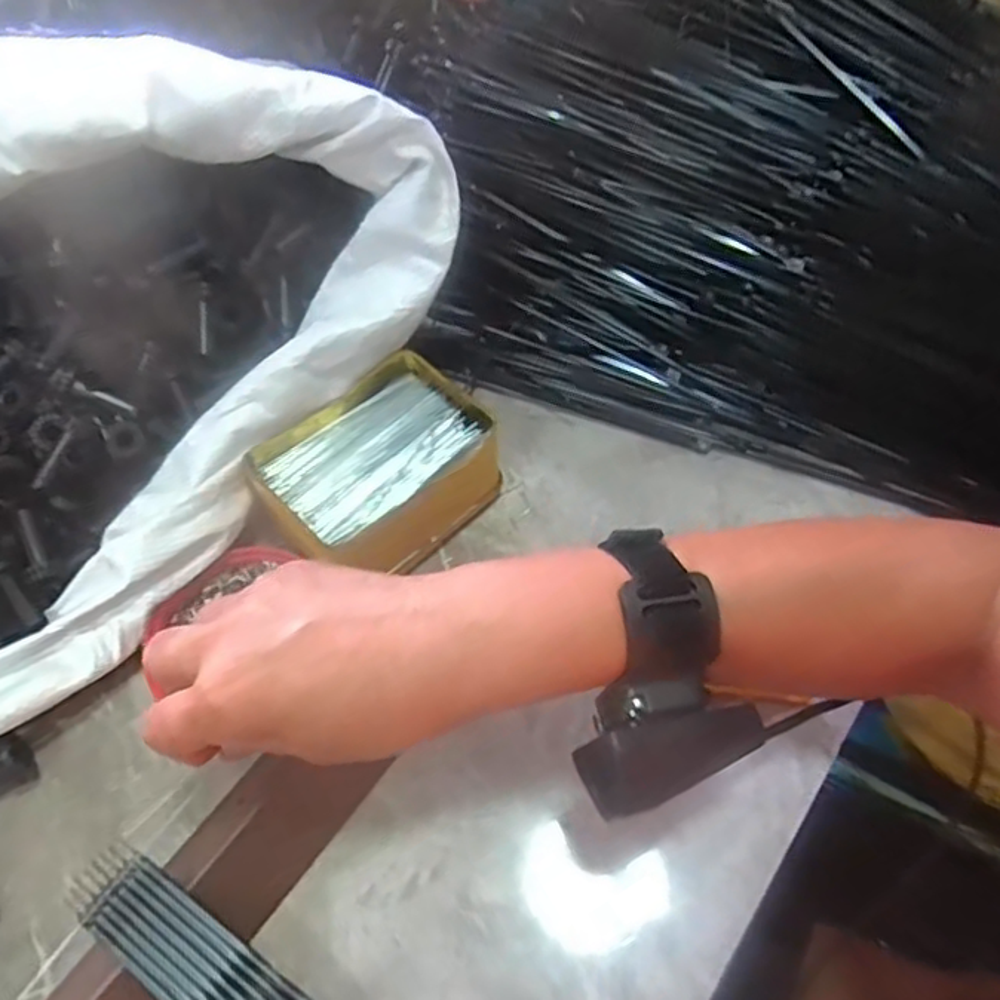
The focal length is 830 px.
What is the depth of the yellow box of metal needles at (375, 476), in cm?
43.3
